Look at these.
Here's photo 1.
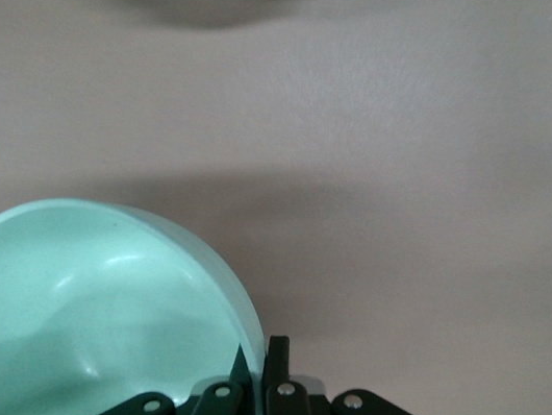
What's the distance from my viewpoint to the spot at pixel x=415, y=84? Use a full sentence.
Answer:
The z-distance from the camera to the spot at pixel x=415, y=84 is 22.4 cm.
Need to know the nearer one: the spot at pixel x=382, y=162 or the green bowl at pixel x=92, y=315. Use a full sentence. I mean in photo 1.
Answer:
Of the spot at pixel x=382, y=162 and the green bowl at pixel x=92, y=315, nearest the camera position is the green bowl at pixel x=92, y=315.
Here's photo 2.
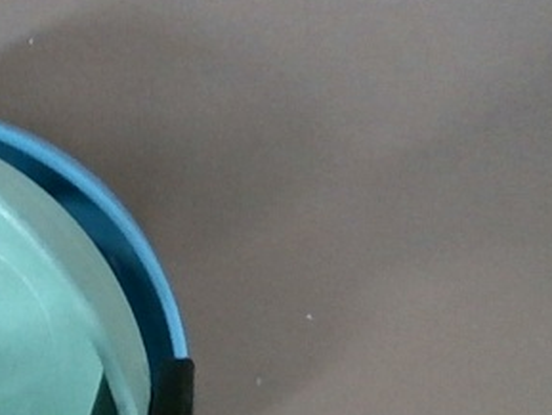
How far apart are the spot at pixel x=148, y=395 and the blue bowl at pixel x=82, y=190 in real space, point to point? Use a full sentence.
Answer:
Measured point to point, the spot at pixel x=148, y=395 and the blue bowl at pixel x=82, y=190 are 7.0 cm apart.
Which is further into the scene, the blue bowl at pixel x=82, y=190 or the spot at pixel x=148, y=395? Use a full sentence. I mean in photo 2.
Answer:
Between the blue bowl at pixel x=82, y=190 and the spot at pixel x=148, y=395, the one lying at greater depth is the blue bowl at pixel x=82, y=190.
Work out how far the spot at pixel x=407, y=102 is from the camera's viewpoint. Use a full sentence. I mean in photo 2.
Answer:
The image puts the spot at pixel x=407, y=102 at a depth of 21.3 cm.
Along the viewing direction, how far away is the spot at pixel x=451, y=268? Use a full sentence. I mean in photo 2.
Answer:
The distance between the lens and the spot at pixel x=451, y=268 is 22.6 cm.
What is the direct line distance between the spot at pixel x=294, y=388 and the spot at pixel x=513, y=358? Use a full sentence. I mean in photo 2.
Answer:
Measured point to point, the spot at pixel x=294, y=388 and the spot at pixel x=513, y=358 are 6.6 cm apart.
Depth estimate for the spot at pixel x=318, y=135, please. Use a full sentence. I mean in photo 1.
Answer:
The image puts the spot at pixel x=318, y=135 at a depth of 23.0 cm.
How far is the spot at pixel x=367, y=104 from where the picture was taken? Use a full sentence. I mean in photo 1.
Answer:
In camera coordinates, the spot at pixel x=367, y=104 has a depth of 22.7 cm.
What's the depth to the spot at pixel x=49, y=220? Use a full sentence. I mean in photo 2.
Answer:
The spot at pixel x=49, y=220 appears at a camera distance of 14.6 cm.
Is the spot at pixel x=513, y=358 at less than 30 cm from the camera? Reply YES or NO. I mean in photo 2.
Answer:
YES
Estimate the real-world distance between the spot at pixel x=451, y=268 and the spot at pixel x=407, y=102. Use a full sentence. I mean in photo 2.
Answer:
The distance separating the spot at pixel x=451, y=268 and the spot at pixel x=407, y=102 is roughly 5.1 cm.
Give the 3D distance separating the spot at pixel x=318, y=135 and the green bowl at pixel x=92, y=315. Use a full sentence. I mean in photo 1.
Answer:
The real-world distance between the spot at pixel x=318, y=135 and the green bowl at pixel x=92, y=315 is approximately 15.0 cm.
